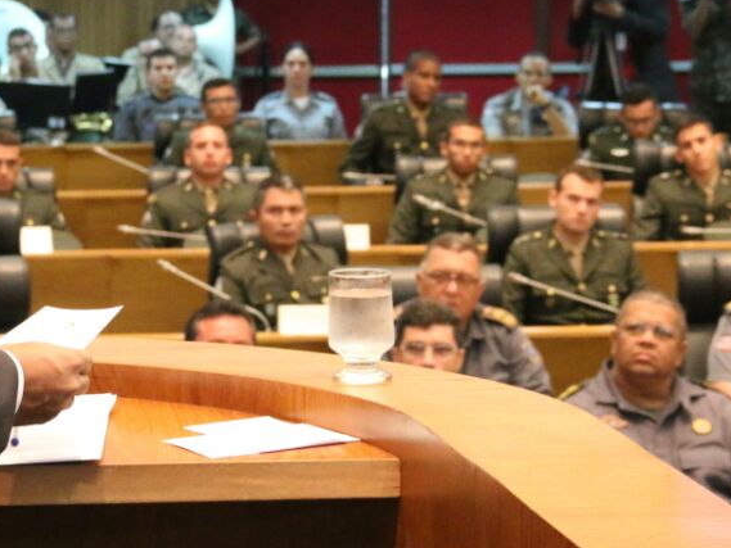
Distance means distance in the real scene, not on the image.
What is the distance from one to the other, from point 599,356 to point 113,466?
4107 mm

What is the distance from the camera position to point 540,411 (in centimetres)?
180

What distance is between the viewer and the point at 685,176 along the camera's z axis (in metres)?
7.84

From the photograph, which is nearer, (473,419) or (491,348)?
(473,419)

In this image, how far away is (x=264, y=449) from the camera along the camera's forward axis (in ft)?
5.90

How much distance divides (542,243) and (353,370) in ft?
15.0

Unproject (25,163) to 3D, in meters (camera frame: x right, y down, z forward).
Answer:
(-1.61, -0.52, 8.73)

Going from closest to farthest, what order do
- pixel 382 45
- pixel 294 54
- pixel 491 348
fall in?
pixel 491 348 < pixel 294 54 < pixel 382 45

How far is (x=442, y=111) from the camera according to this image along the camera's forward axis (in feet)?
30.7

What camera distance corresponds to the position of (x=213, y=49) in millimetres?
12451

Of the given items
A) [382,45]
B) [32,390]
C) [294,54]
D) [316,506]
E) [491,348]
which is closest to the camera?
[32,390]

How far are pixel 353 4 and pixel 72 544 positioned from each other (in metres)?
11.5

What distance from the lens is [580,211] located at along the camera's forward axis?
6465 millimetres

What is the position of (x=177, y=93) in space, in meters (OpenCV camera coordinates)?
(-1.07, -1.03, 10.49)

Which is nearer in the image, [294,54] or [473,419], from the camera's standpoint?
[473,419]

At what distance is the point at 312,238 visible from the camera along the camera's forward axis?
21.8 ft

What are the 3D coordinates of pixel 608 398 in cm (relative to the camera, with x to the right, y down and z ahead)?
(56, 29, 434)

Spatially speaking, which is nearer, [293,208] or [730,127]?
[293,208]

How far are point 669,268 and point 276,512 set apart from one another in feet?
16.7

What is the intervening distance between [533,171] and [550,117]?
716 millimetres

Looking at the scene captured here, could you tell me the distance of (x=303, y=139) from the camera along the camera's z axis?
10.4m

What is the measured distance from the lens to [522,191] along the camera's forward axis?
27.1 ft

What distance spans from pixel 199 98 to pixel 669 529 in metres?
9.64
